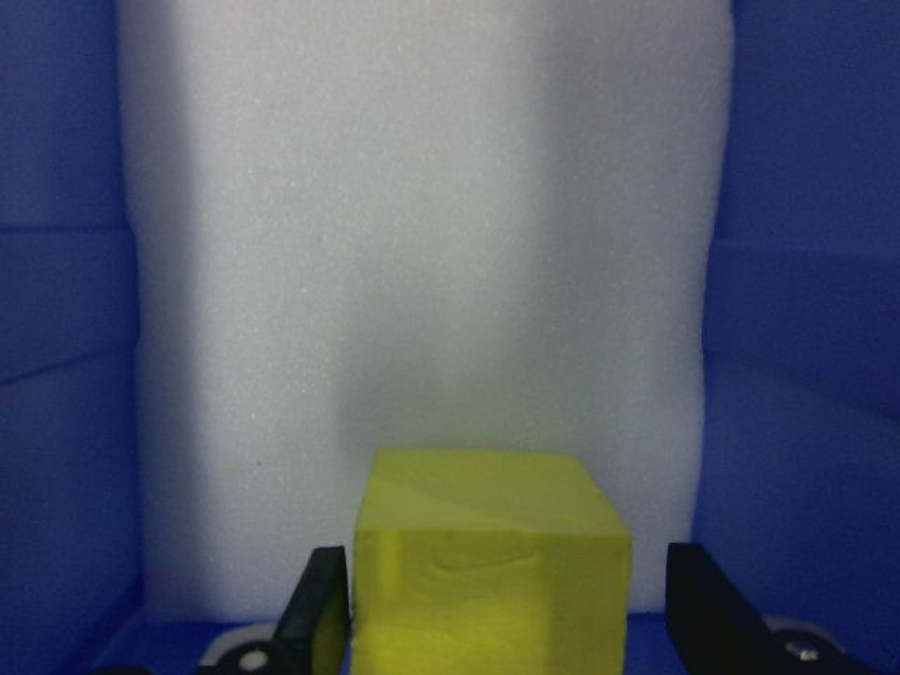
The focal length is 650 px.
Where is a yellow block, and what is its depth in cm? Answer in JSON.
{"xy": [492, 566], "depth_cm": 14.2}
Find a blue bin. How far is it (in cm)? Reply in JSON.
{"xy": [798, 506], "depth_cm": 15.6}
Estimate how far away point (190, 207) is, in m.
0.18
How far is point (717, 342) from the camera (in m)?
0.19
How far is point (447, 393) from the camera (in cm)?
19.6
